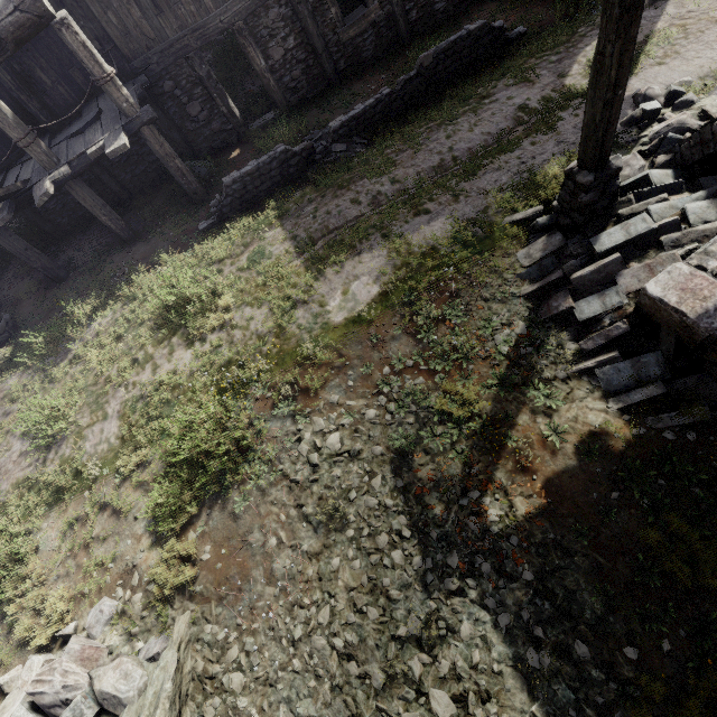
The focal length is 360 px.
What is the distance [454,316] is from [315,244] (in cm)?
360

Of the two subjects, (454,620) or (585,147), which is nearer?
(454,620)

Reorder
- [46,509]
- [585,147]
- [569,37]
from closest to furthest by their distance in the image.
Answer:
1. [585,147]
2. [46,509]
3. [569,37]

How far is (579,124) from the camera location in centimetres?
707

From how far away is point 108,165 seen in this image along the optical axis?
10.6 metres

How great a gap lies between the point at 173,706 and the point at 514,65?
13434mm

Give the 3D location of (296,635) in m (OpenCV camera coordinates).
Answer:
(-0.79, 3.51, 4.54)

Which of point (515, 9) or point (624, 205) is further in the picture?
point (515, 9)

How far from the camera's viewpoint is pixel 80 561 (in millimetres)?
5934

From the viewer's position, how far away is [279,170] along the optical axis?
911 cm

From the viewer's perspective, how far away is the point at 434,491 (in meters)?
4.90

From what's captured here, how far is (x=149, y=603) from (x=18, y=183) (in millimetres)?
9611

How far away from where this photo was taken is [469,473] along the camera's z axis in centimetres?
486

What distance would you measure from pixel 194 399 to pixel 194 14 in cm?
973

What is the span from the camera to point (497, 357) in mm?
5453

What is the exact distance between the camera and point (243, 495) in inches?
222

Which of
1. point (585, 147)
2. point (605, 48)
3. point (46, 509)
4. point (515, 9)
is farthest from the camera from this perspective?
point (515, 9)

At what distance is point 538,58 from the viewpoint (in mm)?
8461

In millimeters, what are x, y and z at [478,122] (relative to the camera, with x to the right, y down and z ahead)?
(2711, -5309, 8070)

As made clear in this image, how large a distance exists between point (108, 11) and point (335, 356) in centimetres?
1003

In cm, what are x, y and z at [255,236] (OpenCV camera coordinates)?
(-244, -289, 853)

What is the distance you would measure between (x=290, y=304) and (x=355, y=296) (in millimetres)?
1355

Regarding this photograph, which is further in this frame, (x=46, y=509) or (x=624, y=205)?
(x=46, y=509)
